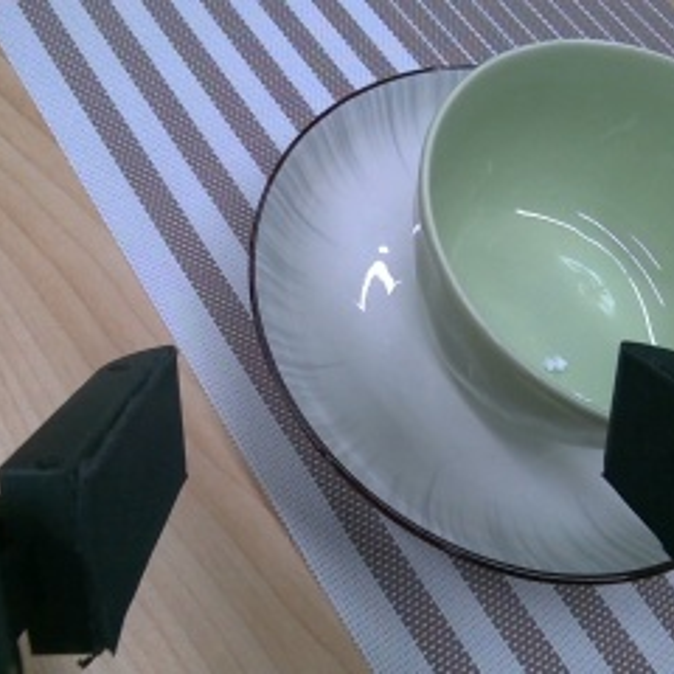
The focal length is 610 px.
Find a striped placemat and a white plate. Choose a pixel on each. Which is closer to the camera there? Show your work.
Striped placemat: at (178, 88), depth: about 24.3 cm
White plate: at (476, 476), depth: about 19.0 cm
Compare the depths: 19.0 < 24.3
Answer: white plate
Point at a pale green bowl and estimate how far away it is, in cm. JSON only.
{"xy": [633, 214], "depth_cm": 21.5}
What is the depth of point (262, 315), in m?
0.173
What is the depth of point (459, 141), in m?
0.185
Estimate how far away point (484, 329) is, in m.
0.136
